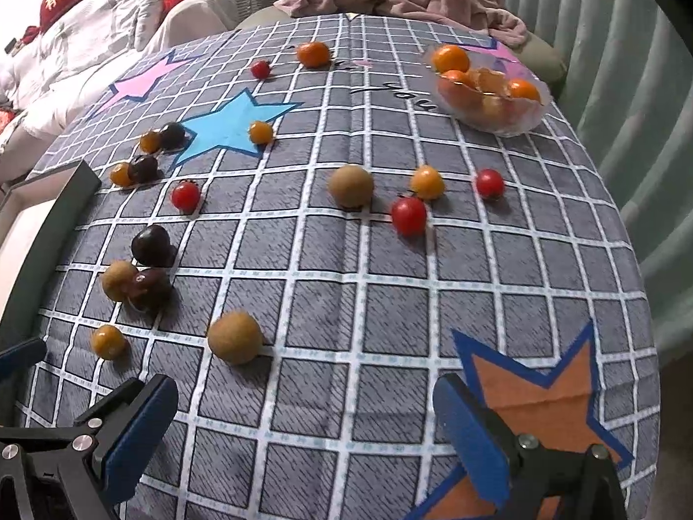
<question>If you measured from the camera, would the tan fruit or the blue star be closer?</question>
<answer>The tan fruit.</answer>
<question>What's the tan fruit's width?</question>
<answer>1.1 inches.</answer>
<question>Taking depth into account, what's the distance between the blue star seen at [232, 123] and the tan fruit seen at [233, 337]?</question>
<answer>8.4 inches.</answer>
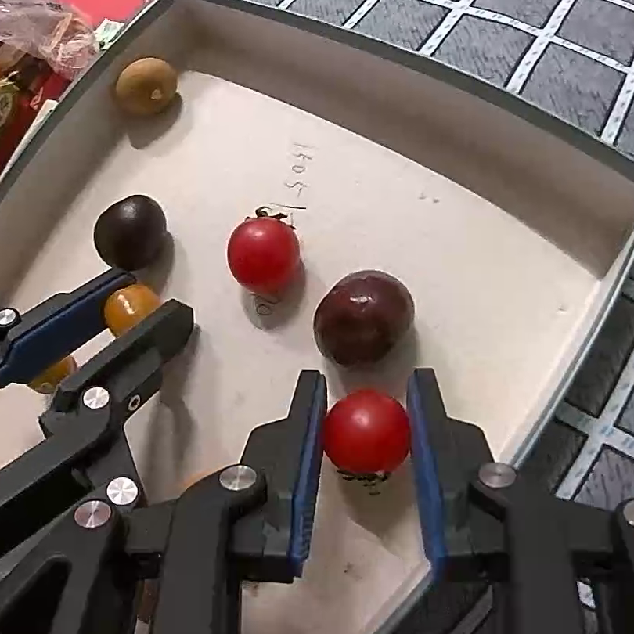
<question>What's the dark red plum's width?</question>
<answer>1.1 inches.</answer>
<question>Taking depth into account, what's the distance between the red tomato seen at [368, 428] and the dark red plum seen at [364, 319]?</question>
<answer>1.1 inches.</answer>
